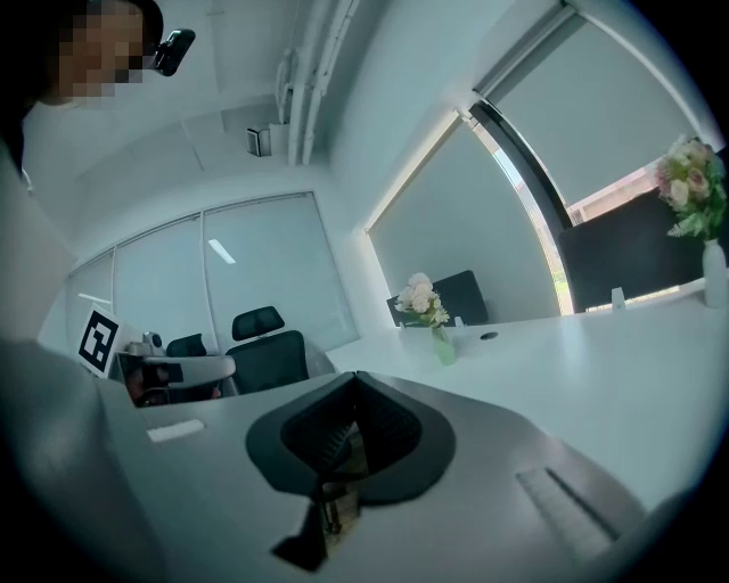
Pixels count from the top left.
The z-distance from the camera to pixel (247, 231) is 1.3 m.
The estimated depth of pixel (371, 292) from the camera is 1.6 m.
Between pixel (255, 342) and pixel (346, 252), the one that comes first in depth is pixel (255, 342).
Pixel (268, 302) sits 1.3 m from the camera.
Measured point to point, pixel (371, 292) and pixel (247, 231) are 1.3 m apart.
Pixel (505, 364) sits 0.3 m from the camera.
